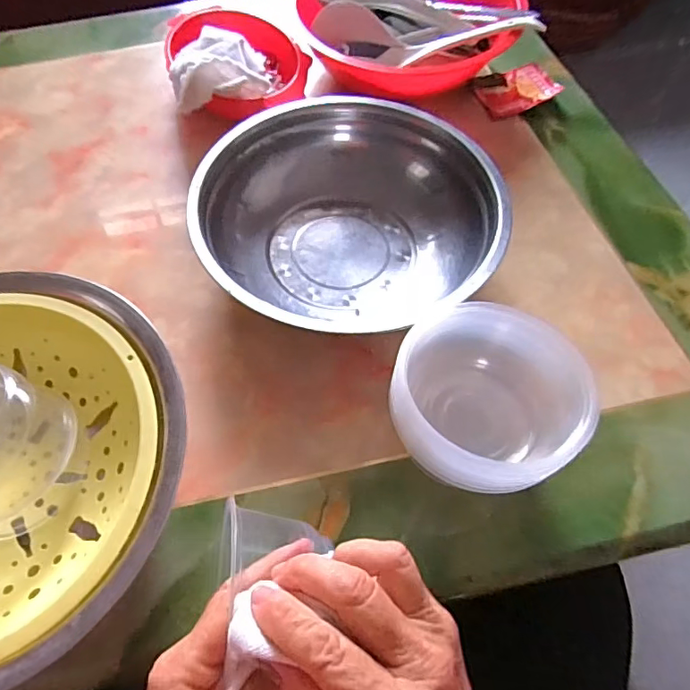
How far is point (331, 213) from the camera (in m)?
0.417
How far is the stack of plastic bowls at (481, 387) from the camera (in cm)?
35.4
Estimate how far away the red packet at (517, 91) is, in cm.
59.0
